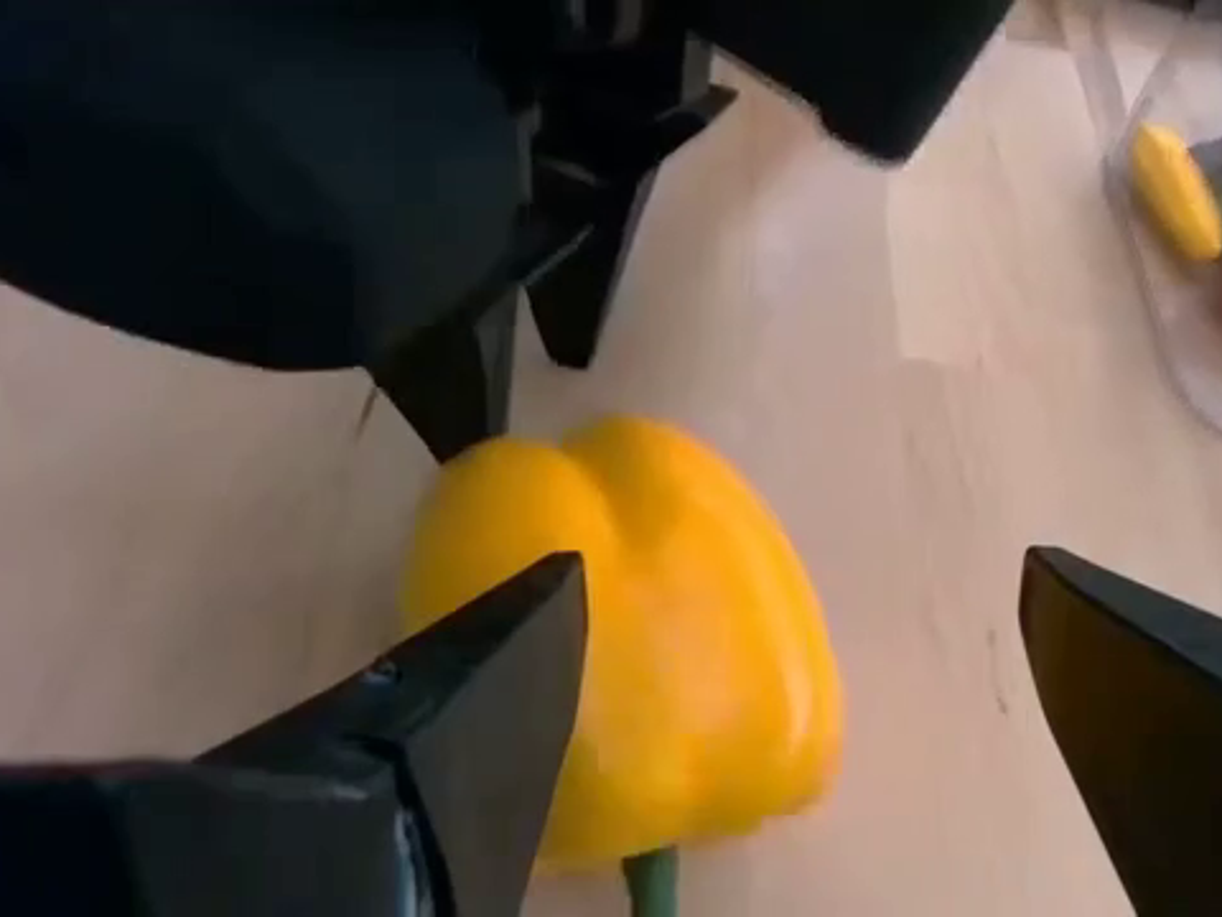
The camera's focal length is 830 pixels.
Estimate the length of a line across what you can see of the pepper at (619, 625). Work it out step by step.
True span ≈ 8.0 cm
Opposite edges: (508, 436), (741, 833)
Span in the image = √((741 − 508)² + (833 − 436)²) = 460 px
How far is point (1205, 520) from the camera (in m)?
0.235
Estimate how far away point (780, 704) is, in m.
0.132
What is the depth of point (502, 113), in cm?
8.1
